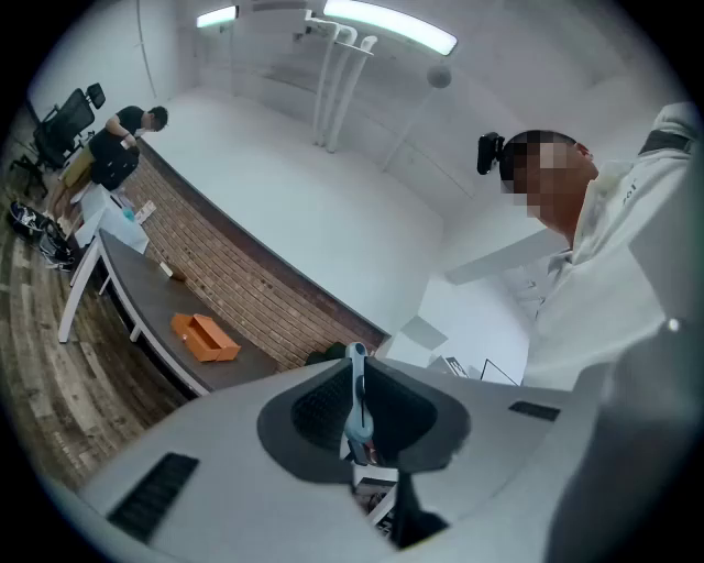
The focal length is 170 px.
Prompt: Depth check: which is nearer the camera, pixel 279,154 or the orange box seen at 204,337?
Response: The orange box seen at 204,337.

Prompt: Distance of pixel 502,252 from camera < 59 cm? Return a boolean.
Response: False

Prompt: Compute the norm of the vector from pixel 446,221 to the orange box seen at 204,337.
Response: 259 cm.

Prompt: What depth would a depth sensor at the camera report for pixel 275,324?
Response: 120 cm.

